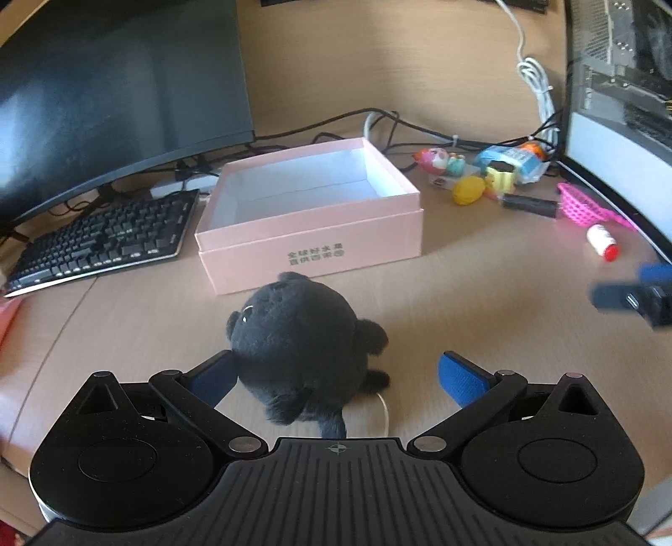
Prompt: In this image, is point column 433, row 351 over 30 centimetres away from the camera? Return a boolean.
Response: false

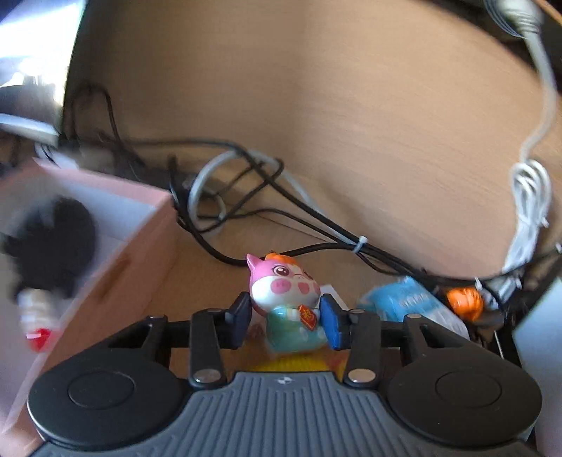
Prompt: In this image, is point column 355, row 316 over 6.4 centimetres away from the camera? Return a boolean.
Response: true

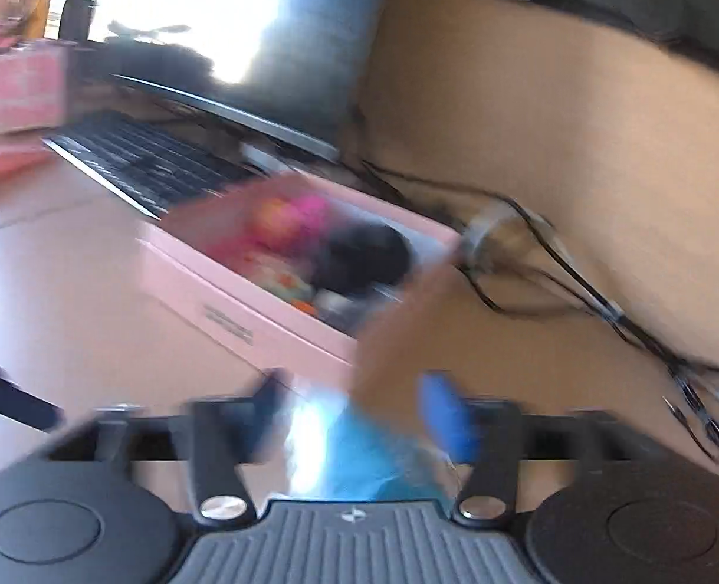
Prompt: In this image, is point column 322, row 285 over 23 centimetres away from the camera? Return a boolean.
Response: true

